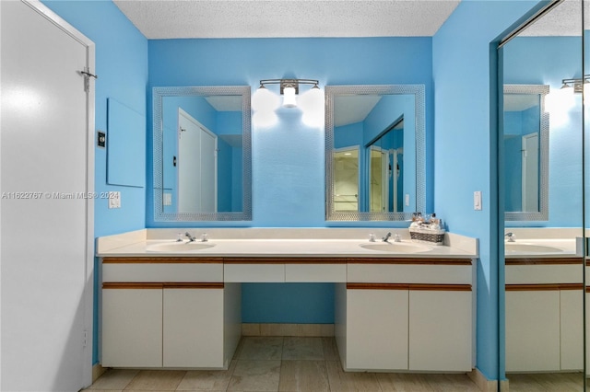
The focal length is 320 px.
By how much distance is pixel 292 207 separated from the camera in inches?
102

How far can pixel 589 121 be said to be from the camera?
1272mm

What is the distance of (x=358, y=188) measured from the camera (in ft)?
8.45

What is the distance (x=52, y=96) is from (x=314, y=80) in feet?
5.71

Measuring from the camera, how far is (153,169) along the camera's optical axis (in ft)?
8.48

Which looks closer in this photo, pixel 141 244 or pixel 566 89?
pixel 566 89

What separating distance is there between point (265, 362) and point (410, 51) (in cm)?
260

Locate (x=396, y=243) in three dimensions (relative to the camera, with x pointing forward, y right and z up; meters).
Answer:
(2.38, 0.76, -0.35)

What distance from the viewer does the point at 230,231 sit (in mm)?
2564

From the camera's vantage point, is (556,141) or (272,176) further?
(272,176)

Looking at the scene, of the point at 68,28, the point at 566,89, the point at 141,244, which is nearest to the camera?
the point at 566,89

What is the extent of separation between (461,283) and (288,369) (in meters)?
1.23

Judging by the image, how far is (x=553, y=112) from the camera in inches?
56.3

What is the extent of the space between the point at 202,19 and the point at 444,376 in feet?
9.65

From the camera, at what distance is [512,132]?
1.71m

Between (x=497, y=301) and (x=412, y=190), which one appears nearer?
(x=497, y=301)

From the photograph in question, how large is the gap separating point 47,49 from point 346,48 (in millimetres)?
1976

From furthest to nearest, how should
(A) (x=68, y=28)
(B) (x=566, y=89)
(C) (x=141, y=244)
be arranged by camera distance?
1. (C) (x=141, y=244)
2. (A) (x=68, y=28)
3. (B) (x=566, y=89)

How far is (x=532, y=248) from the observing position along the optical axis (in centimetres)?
161

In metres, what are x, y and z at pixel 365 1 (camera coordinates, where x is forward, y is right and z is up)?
(2.14, 0.47, 1.30)

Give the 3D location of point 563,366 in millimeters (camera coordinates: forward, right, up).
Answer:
(1411, 1181, -751)

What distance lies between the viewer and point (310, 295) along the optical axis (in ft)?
8.55

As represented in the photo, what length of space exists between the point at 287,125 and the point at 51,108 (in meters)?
1.53
